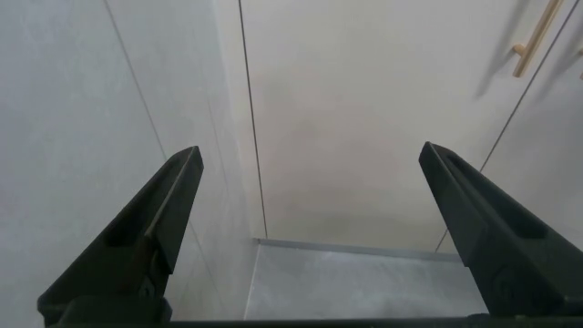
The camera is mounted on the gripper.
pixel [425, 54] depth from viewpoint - 404 millimeters.
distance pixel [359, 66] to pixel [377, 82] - 37 millimeters.
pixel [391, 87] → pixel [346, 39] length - 100 millimeters.
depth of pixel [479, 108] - 455 millimeters.
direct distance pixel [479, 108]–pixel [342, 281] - 479 millimeters.
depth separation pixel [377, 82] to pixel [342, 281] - 280 millimeters.
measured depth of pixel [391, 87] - 441 millimeters.
